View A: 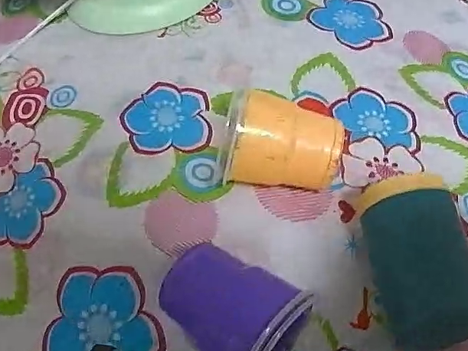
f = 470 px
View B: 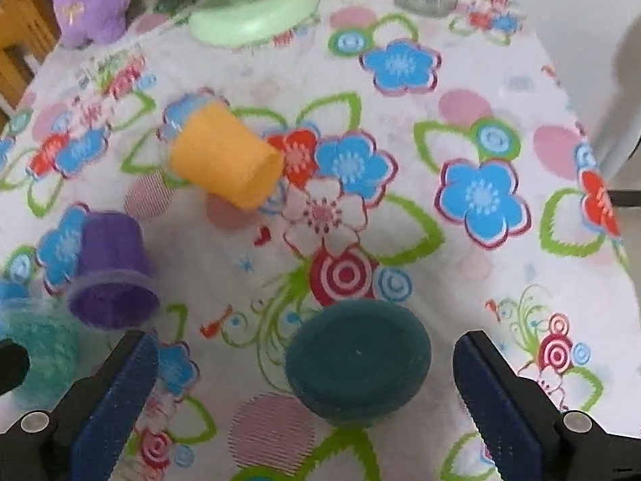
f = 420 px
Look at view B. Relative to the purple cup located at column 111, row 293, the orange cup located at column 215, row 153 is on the right in the image.
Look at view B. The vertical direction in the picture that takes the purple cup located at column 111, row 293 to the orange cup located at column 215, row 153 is up.
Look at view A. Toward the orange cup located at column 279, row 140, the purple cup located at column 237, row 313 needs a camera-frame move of 1.9 centimeters right, 10.0 centimeters up and 6.3 centimeters forward.
